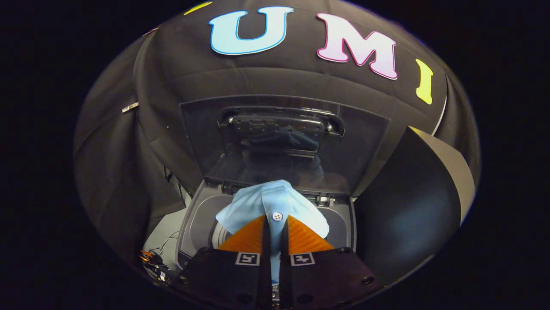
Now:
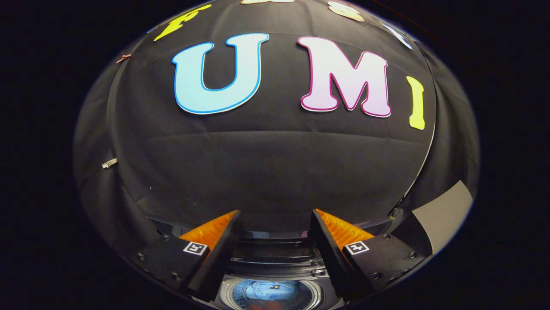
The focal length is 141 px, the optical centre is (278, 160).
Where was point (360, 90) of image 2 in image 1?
[368, 54]
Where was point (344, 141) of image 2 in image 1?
[352, 88]
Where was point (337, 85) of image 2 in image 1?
[349, 47]
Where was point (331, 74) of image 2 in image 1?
[343, 39]
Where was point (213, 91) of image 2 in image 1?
[245, 40]
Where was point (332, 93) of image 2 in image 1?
[344, 51]
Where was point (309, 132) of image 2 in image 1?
[322, 75]
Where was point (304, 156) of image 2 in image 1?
[316, 94]
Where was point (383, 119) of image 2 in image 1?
[389, 80]
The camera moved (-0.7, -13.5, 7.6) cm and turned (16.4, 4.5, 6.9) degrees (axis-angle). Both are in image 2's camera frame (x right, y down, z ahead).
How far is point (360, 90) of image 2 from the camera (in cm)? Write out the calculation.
Match in image 1: (368, 54)
Lens distortion: too large to triangulate
Estimated depth ≈ 34.2 cm
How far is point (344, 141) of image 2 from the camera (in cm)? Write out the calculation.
Match in image 1: (352, 88)
Lens distortion: too large to triangulate
Estimated depth ≈ 42.2 cm
